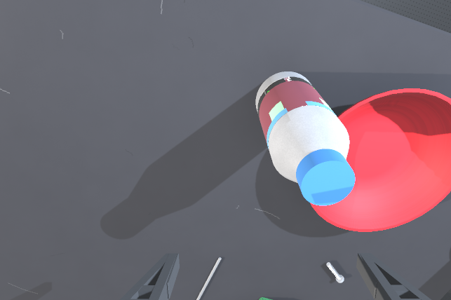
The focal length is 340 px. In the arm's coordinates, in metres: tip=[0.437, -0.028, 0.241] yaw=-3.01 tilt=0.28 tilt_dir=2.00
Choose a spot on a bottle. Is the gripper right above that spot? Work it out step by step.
Bottle: pixel (305, 138)
Where the gripper would land: (238, 107)
Error right in the picture ≈ 0.031 m
Error up in the picture ≈ 0.021 m (measured in the arm's xy plane; from this camera angle, the point appears below the landing spot)
Picture right, in the arm's axes = (cos(yaw), sin(yaw)) = (cos(-3.01), sin(-3.01)) = (-0.991, -0.131)
Picture up, in the arm's axes = (-sin(yaw), cos(yaw)) = (0.131, -0.991)
Move = error right · picture right + error up · picture up = 0.031 · (-0.991, -0.131) + 0.021 · (0.131, -0.991) = (-0.028, -0.025) m
Target = tip + move = (0.437, -0.028) + (-0.028, -0.025) = (0.409, -0.053) m
Distance to move = √((-0.028)² + (-0.025)²) = 0.038 m
Lined up (within 0.02 m)? 0.038 ≥ 0.02, so no
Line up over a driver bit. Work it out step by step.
Driver bit: pixel (208, 280)
Where the gripper would land: (238, 107)
Error right in the picture ≈ -0.040 m
Error up in the picture ≈ -0.215 m
Picture right, in the arm's axes = (cos(yaw), sin(yaw)) = (cos(-3.01), sin(-3.01)) = (-0.991, -0.131)
Picture up, in the arm's axes = (-sin(yaw), cos(yaw)) = (0.131, -0.991)
Move = error right · picture right + error up · picture up = -0.040 · (-0.991, -0.131) + (-0.215) · (0.131, -0.991) = (0.011, 0.218) m
Target = tip + move = (0.437, -0.028) + (0.011, 0.218) = (0.448, 0.190) m
Distance to move = √(0.011² + 0.218²) = 0.218 m
Lined up before moving (within 0.02 m)? 0.218 ≥ 0.02, so no
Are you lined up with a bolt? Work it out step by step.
Bolt: pixel (338, 277)
Where the gripper would land: (238, 107)
Error right in the picture ≈ 0.118 m
Error up in the picture ≈ -0.220 m
Picture right, in the arm's axes = (cos(yaw), sin(yaw)) = (cos(-3.01), sin(-3.01)) = (-0.991, -0.131)
Picture up, in the arm's axes = (-sin(yaw), cos(yaw)) = (0.131, -0.991)
Move = error right · picture right + error up · picture up = 0.118 · (-0.991, -0.131) + (-0.220) · (0.131, -0.991) = (-0.146, 0.203) m
Target = tip + move = (0.437, -0.028) + (-0.146, 0.203) = (0.291, 0.175) m
Distance to move = √((-0.146)² + 0.203²) = 0.250 m
Lined up (within 0.02 m)? 0.250 ≥ 0.02, so no
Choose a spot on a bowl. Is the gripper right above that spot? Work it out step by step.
Bowl: pixel (400, 158)
Where the gripper would land: (238, 107)
Error right in the picture ≈ 0.156 m
Error up in the picture ≈ -0.056 m
Picture right, in the arm's axes = (cos(yaw), sin(yaw)) = (cos(-3.01), sin(-3.01)) = (-0.991, -0.131)
Picture up, in the arm's axes = (-sin(yaw), cos(yaw)) = (0.131, -0.991)
Move = error right · picture right + error up · picture up = 0.156 · (-0.991, -0.131) + (-0.056) · (0.131, -0.991) = (-0.162, 0.035) m
Target = tip + move = (0.437, -0.028) + (-0.162, 0.035) = (0.275, 0.007) m
Distance to move = √((-0.162)² + 0.035²) = 0.166 m
Lined up (within 0.02 m)? 0.166 ≥ 0.02, so no
